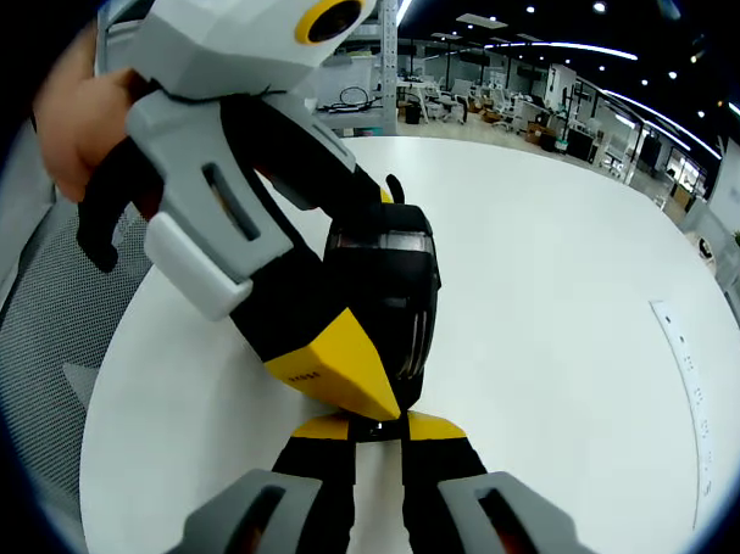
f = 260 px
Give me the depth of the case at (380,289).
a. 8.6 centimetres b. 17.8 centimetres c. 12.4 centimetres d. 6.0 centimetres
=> a. 8.6 centimetres
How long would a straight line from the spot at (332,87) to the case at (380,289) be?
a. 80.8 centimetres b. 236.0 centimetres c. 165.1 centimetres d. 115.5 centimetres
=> d. 115.5 centimetres
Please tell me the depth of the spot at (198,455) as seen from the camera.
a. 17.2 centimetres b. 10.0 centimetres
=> b. 10.0 centimetres
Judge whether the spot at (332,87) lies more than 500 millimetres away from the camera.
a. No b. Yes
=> b. Yes
